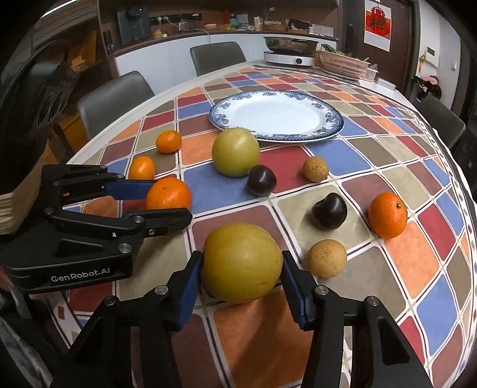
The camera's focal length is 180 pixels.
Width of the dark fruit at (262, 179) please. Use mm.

25 mm

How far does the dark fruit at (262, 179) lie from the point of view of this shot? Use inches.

6.1 in

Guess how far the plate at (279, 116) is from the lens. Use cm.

26.6 cm

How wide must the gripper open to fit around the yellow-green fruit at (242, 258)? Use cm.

4.3 cm

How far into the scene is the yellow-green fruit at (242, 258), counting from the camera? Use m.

0.088 m

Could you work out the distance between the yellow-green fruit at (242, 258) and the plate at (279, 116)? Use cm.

25.3 cm

